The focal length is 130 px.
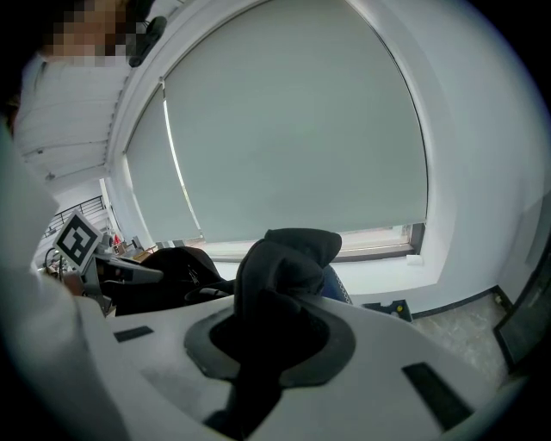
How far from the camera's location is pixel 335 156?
55.2cm

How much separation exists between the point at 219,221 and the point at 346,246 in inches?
39.09

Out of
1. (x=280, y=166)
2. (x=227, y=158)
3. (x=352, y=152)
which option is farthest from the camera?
(x=227, y=158)

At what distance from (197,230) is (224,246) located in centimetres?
46.6

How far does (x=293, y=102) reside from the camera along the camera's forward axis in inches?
19.99

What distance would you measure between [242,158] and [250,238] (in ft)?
1.75

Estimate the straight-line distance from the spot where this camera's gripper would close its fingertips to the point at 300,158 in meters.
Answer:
0.65

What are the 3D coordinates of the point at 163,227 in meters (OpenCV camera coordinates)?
(-1.474, 0.054, 1.388)

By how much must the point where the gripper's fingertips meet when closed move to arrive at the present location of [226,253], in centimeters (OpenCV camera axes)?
(-51.7, 26.9, 122.0)

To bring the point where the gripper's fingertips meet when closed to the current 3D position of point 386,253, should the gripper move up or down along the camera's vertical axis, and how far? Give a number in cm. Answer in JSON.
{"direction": "down", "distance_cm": 14.9}

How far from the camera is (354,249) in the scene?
861 mm

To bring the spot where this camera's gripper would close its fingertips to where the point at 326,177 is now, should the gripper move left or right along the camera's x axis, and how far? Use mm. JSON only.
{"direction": "right", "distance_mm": 261}

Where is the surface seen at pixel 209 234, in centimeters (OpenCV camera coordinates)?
(-58.0, 9.7, 106.6)

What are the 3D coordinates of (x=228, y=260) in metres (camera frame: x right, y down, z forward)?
(-0.476, 0.373, 1.243)

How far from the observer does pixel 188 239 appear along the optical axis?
1.23 m

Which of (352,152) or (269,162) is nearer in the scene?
(352,152)

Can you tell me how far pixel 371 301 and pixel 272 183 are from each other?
0.85 meters

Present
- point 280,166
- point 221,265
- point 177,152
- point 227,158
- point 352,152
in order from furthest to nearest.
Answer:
1. point 221,265
2. point 177,152
3. point 227,158
4. point 280,166
5. point 352,152

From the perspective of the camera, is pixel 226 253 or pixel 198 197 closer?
pixel 198 197

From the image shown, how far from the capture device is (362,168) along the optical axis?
52.8cm

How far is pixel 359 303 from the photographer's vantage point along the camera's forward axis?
57.3 cm

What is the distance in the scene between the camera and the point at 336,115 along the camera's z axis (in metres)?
0.47

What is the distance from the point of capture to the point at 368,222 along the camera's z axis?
60.7 centimetres

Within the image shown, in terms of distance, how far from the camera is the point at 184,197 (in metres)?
1.01

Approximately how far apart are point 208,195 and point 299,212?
0.68m

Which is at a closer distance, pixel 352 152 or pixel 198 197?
pixel 352 152

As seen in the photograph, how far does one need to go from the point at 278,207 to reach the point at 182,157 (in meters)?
0.91
